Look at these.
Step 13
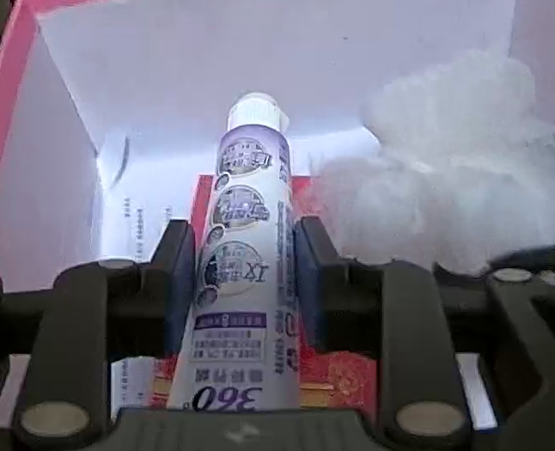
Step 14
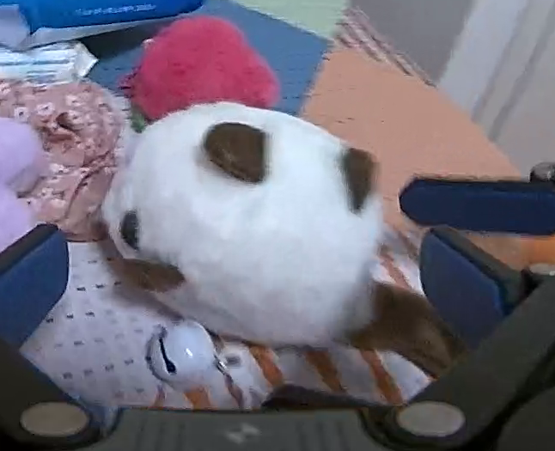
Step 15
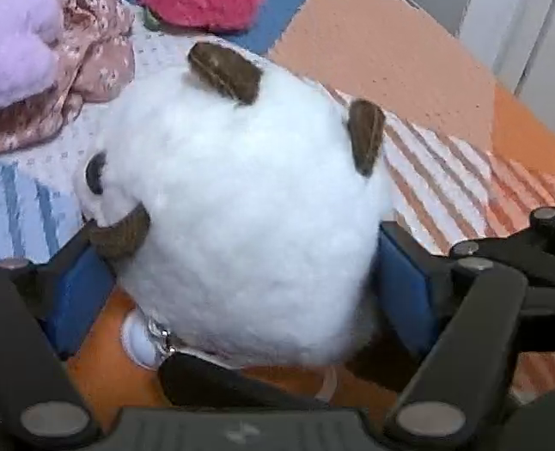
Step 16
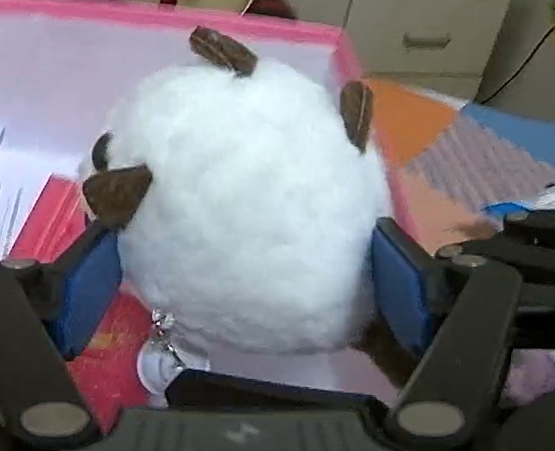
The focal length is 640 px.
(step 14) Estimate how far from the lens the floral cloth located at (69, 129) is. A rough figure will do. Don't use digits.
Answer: eight inches
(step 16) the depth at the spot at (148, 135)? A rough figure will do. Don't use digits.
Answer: five inches
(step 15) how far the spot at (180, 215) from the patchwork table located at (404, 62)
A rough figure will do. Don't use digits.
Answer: nine inches
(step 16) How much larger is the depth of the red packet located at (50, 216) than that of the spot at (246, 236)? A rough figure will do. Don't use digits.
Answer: eight inches
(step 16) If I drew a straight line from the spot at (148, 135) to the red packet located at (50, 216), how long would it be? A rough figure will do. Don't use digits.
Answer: nine inches
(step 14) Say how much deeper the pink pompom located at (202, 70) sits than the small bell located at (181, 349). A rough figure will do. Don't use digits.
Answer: two inches
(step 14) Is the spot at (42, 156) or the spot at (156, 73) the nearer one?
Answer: the spot at (42, 156)
